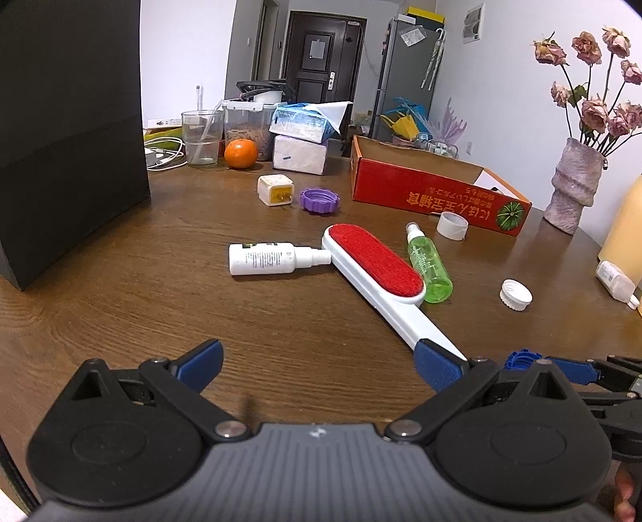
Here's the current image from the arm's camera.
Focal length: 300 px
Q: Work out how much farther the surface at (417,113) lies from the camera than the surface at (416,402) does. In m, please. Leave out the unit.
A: 2.108
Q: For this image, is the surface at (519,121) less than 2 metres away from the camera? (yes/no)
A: yes
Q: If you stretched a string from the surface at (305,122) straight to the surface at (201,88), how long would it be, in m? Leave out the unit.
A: 2.484
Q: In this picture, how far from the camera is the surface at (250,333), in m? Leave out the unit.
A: 0.223
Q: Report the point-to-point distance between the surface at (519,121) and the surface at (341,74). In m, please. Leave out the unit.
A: 3.656
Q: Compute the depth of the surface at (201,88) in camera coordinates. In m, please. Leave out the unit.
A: 2.264
